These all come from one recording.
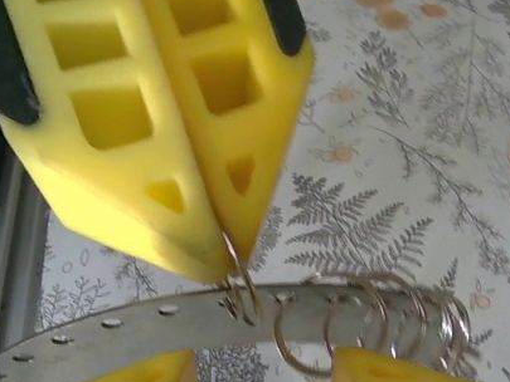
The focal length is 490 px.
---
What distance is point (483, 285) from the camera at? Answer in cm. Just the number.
26.8
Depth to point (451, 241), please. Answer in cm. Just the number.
28.6
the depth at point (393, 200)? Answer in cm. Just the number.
30.5
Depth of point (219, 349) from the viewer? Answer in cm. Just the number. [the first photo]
25.6
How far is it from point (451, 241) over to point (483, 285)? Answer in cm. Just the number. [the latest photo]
3.0
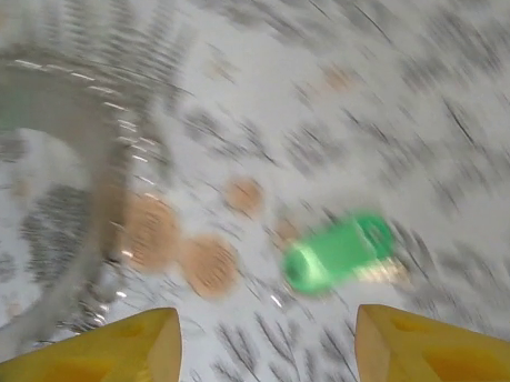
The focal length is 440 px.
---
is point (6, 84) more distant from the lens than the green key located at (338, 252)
Yes.
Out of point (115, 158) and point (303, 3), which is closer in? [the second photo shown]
point (303, 3)
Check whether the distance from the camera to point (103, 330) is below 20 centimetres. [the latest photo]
Yes.
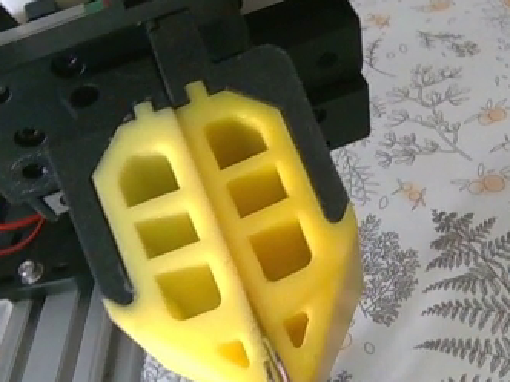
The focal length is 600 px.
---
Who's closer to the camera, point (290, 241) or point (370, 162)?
point (290, 241)
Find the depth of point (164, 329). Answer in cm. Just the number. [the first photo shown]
9.9
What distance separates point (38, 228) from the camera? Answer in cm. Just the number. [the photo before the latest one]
25.6
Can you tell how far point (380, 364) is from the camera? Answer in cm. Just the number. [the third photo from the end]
8.1
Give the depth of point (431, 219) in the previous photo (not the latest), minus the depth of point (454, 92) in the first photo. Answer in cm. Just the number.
-18.5
